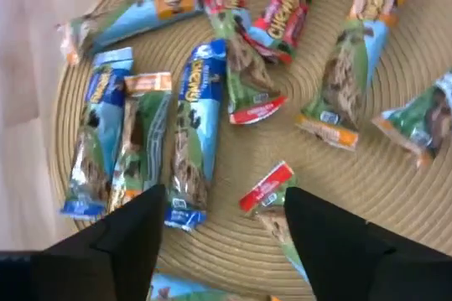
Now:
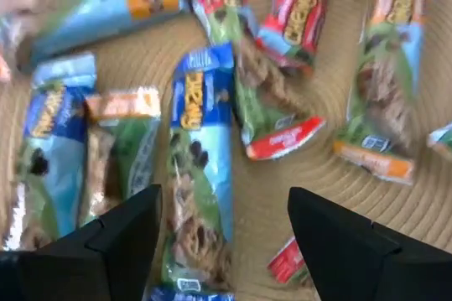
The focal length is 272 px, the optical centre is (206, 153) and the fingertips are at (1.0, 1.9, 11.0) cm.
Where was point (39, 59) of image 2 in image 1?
[97, 49]
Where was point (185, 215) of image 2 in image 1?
[180, 158]
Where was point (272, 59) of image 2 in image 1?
[259, 49]
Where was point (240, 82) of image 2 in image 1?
[229, 68]
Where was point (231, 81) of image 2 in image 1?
[223, 67]
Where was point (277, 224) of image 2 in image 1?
[249, 173]
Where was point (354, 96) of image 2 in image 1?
[320, 80]
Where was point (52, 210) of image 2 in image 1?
[100, 149]
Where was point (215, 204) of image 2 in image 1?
[200, 152]
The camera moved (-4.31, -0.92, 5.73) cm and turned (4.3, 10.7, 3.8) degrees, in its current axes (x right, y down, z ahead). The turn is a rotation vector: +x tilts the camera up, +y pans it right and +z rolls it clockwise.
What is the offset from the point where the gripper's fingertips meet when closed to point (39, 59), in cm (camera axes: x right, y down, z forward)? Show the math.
Match in image 1: (97, 49)
Lens distortion: small
Corrected for the turn = (97, 49) rotated by (-4.3, -10.7, -3.8) degrees = (30, 72)
Parallax in y = 72 - 59 = 13 px
Pixels from centre = 72 - 153 = -81 px
Depth = (focal length × move down - pixels from centre × move ahead) / parallax = (272 × (-0.92) - (-81) × 5.73) / 13 = (-250.24 - (-464.13)) / 13 = 213.89 / 13 = 16.5 cm
Right of the camera = (x - centre x) × depth / focal length = (39 - 206) × 16.5 / 272 = -10.1 cm
Down from the camera = (y - centre y) × depth / focal length = (59 - 153) × 16.5 / 272 = -5.7 cm
Offset = (right, down, depth) - fingertips = (-10.1, -5.7, 16.5) - (1.0, 1.9, 11.0) = (-11.1, -7.6, 5.5) cm
If I closed now, would that point be between the fingertips? no
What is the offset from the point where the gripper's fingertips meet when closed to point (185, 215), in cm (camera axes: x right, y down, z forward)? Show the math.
Match in image 1: (180, 158)
Lens distortion: small
Corrected for the turn = (180, 158) rotated by (-4.3, -10.7, -3.8) degrees = (128, 183)
Parallax in x = 128 - 185 = -57 px
Pixels from centre = 128 - 206 = -78 px
Depth = (focal length × move right - pixels from centre × move ahead) / parallax = (272 × (-4.31) - (-78) × 5.73) / (-57) = (-1172.32 - (-446.94)) / (-57) = -725.38 / (-57) = 12.7 cm
Right of the camera = (x - centre x) × depth / focal length = (185 - 206) × 12.7 / 272 = -1.0 cm
Down from the camera = (y - centre y) × depth / focal length = (215 - 153) × 12.7 / 272 = 2.9 cm
Offset = (right, down, depth) - fingertips = (-1.0, 2.9, 12.7) - (1.0, 1.9, 11.0) = (-2.0, 1.0, 1.7) cm
If I closed now, would that point be between the fingertips? maybe
